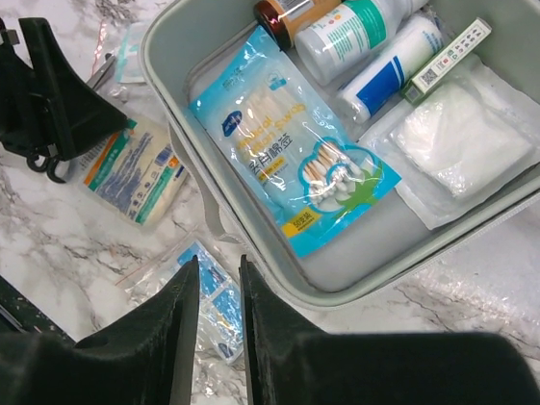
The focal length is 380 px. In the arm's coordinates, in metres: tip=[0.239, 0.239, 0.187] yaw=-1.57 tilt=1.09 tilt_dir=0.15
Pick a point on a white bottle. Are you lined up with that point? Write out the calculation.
White bottle: pixel (419, 40)
Going straight down, the gripper lands at: (284, 283)
Gap right in the image ≈ 0.111 m
Gap up in the image ≈ 0.171 m
Image right, in the arm's axes = (cos(yaw), sin(yaw)) = (cos(-1.57), sin(-1.57)) = (0.001, -1.000)
Image up, in the arm's axes = (-sin(yaw), cos(yaw)) = (1.000, 0.001)
Move = gap right * image right + gap up * image up = 0.111 * (0.001, -1.000) + 0.171 * (1.000, 0.001) = (0.171, -0.111) m
Goal = tip + move = (0.239, 0.239) + (0.171, -0.111) = (0.410, 0.128) m
Length of the move = sqrt(0.171^2 + (-0.111)^2) = 0.204 m
Lined up (within 0.02 m)? 0.204 >= 0.02, so no
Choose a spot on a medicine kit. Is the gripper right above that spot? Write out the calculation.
Medicine kit: pixel (387, 242)
Going straight down, the gripper lands at: (284, 283)
Gap right in the image ≈ 0.080 m
Gap up in the image ≈ 0.029 m
Image right, in the arm's axes = (cos(yaw), sin(yaw)) = (cos(-1.57), sin(-1.57)) = (0.001, -1.000)
Image up, in the arm's axes = (-sin(yaw), cos(yaw)) = (1.000, 0.001)
Move = gap right * image right + gap up * image up = 0.080 * (0.001, -1.000) + 0.029 * (1.000, 0.001) = (0.029, -0.080) m
Goal = tip + move = (0.239, 0.239) + (0.029, -0.080) = (0.268, 0.159) m
Length of the move = sqrt(0.029^2 + (-0.080)^2) = 0.085 m
Lined up (within 0.02 m)? 0.085 >= 0.02, so no
